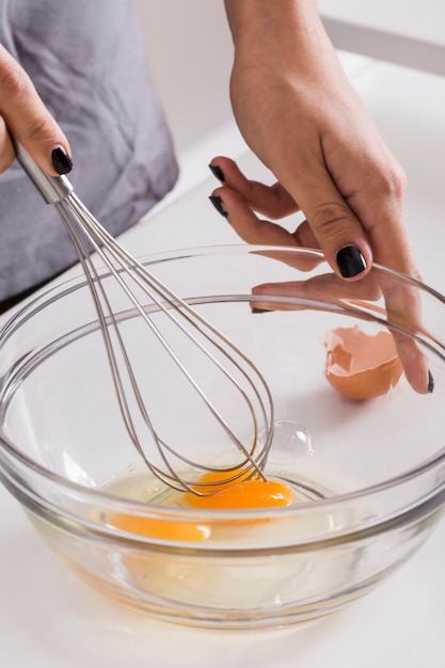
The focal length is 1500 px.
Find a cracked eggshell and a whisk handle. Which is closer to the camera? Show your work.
Cracked eggshell: at (361, 363), depth ≈ 70.0 cm
Whisk handle: at (42, 178), depth ≈ 62.6 cm
Compare the depths: 62.6 < 70.0
Closer: whisk handle
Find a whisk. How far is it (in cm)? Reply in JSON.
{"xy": [185, 337], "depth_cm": 73.1}
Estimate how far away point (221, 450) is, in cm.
69.6
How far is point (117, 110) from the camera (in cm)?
96.8
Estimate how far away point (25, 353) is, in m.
0.666
